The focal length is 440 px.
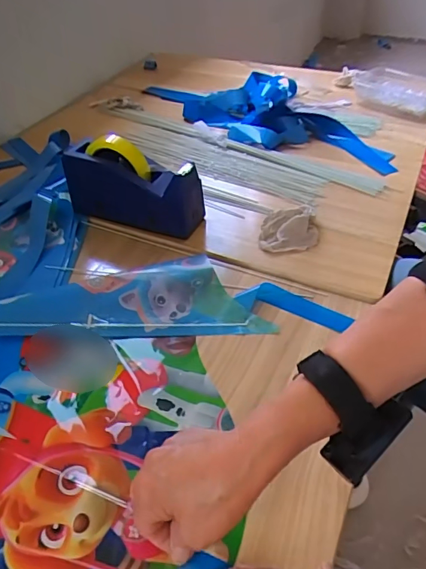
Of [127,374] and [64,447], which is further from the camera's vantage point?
[127,374]

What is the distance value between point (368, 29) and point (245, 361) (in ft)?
8.532

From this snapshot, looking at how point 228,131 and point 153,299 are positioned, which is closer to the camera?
point 153,299

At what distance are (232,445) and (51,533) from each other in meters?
0.186

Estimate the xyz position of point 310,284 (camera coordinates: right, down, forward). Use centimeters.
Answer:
(12.6, 0.0, 56.5)

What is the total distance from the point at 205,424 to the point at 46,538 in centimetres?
16.4

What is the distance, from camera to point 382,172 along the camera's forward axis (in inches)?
29.56

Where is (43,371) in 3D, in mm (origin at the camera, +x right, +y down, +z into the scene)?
(-186, 95, 481)

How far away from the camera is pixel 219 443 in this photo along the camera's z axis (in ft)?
1.013

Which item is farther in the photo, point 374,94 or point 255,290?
point 374,94

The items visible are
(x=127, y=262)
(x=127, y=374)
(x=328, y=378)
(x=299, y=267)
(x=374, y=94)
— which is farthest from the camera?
(x=374, y=94)

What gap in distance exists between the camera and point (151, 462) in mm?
327

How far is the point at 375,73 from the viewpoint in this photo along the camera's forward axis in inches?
37.71

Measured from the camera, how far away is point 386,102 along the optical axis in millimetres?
906

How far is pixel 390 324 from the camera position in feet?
0.981

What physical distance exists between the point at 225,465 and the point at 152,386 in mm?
186

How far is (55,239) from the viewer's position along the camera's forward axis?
64.5cm

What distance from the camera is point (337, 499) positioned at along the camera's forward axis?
0.373 metres

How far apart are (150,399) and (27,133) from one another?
727 millimetres

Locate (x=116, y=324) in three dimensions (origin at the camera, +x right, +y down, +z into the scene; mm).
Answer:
(-113, 47, 518)

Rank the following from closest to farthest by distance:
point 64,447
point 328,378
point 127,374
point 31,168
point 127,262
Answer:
point 328,378
point 64,447
point 127,374
point 127,262
point 31,168

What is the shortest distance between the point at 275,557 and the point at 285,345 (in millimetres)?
215

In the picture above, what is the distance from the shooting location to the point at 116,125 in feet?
3.080
